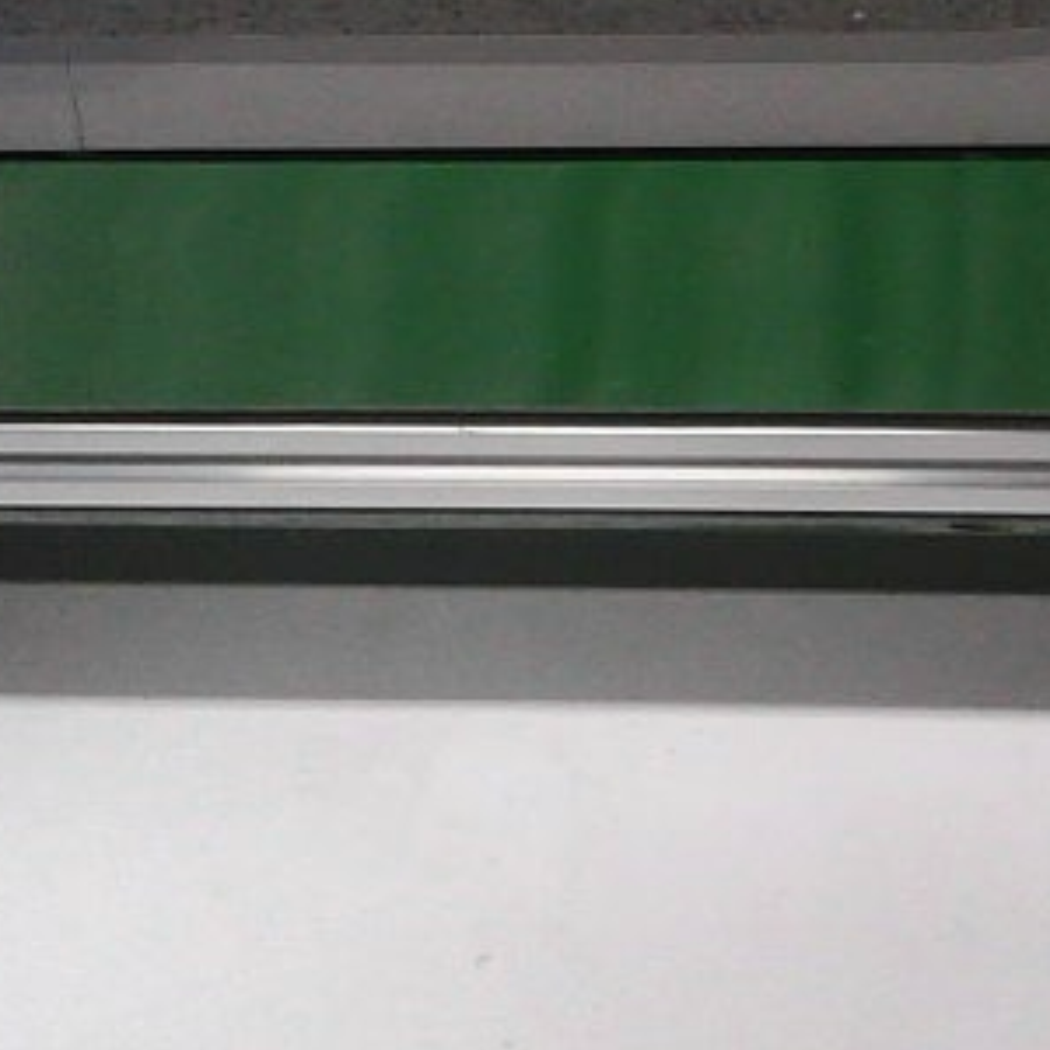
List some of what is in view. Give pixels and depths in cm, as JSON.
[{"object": "aluminium conveyor front rail", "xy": [600, 470], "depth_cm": 36.6}]
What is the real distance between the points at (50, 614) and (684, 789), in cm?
16.7
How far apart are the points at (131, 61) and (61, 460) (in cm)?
36.3
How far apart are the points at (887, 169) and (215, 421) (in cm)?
20.1
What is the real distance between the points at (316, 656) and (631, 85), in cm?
34.6
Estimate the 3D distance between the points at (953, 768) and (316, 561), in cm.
17.0
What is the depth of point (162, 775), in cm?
36.0
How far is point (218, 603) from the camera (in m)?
0.416
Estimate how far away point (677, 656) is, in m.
0.394
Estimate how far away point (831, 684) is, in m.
0.384
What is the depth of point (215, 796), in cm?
35.3
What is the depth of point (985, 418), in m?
0.353
